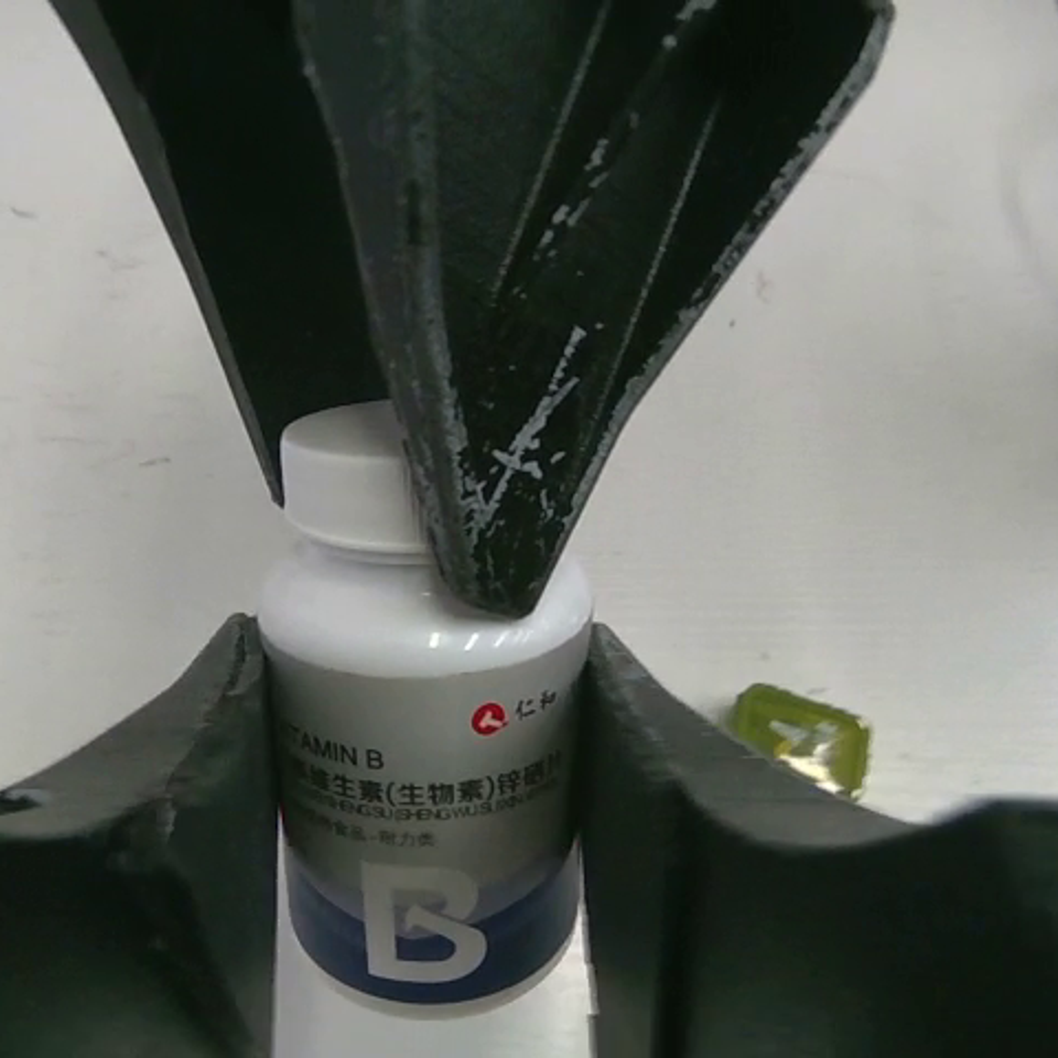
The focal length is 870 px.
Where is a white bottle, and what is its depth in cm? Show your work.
Location: (422, 706)
Edge pixels: (274, 700), (574, 713)
Apparent size = sqrt((574 - 274)^2 + (713 - 700)^2) = 300 px
Physical size: about 4.1 cm
Depth = focal length * physical size / apparent size = 870 * 4.1 / 300 = 11.9 cm
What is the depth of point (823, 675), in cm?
29.9
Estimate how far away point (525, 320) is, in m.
0.092
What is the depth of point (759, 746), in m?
0.090
